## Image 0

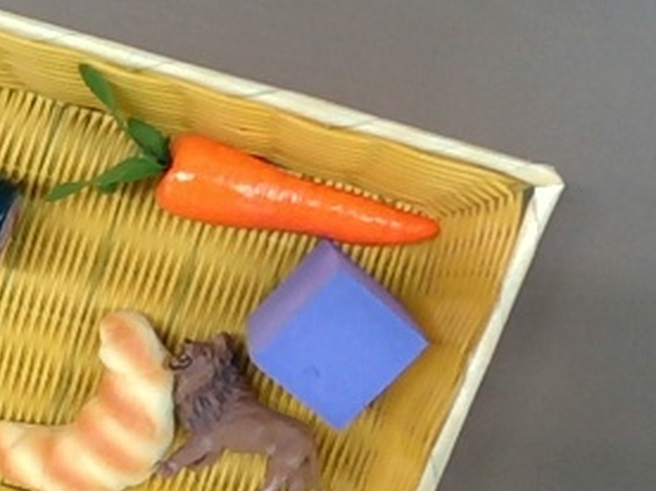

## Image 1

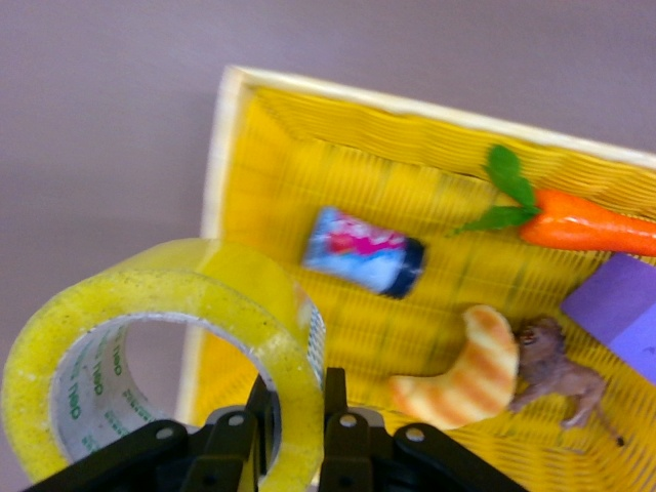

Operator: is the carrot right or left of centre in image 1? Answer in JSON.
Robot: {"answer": "right"}
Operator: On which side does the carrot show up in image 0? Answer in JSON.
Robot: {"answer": "left"}
